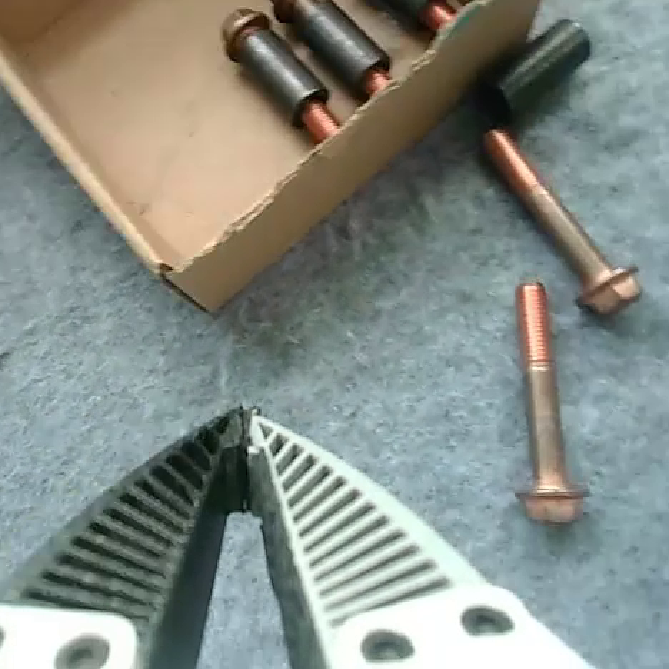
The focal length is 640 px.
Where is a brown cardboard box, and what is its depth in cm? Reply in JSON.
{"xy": [300, 197], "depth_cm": 20.1}
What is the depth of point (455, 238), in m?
0.223
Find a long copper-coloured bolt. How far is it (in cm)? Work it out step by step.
Location: (539, 398)
Edges: (548, 303), (552, 522)
Apparent size = √((552 - 548)² + (522 - 303)²) = 219 px
Physical size ≈ 6.9 cm
Distance from the camera = focal length × physical size / apparent size = 640 × 6.9 / 219 = 20.2 cm
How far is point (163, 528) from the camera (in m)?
0.095
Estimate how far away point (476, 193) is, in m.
0.224
